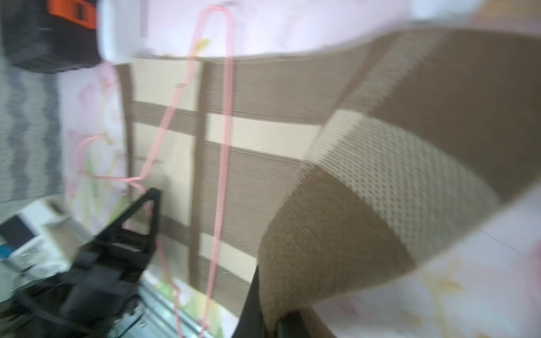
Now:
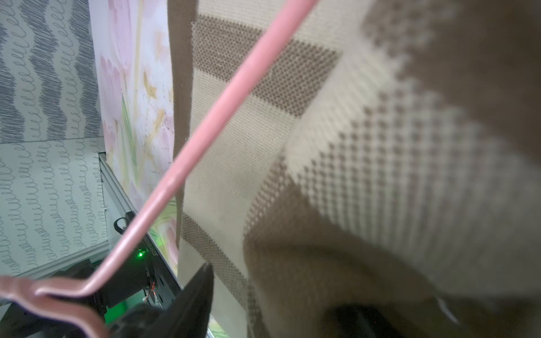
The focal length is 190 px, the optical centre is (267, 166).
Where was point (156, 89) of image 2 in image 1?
[114, 139]
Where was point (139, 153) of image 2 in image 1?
[100, 187]
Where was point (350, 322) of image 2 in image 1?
on the gripper
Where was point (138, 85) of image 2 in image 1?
[100, 140]
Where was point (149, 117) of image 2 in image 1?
[109, 157]
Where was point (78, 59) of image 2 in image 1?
[45, 134]
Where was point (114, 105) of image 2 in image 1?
[78, 160]
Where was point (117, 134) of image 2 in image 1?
[80, 181]
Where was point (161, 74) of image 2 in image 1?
[116, 130]
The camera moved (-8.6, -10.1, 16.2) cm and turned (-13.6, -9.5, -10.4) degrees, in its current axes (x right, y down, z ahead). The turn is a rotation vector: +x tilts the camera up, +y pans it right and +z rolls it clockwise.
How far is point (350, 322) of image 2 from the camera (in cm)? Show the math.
Same point in image 1: it moves with the camera, so can't triangulate
Estimated depth ≈ 6.4 cm
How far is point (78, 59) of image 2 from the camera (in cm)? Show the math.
Same point in image 1: (45, 134)
Lens distortion: small, but non-square pixels can throw off triangulation
Estimated depth ≈ 37.3 cm
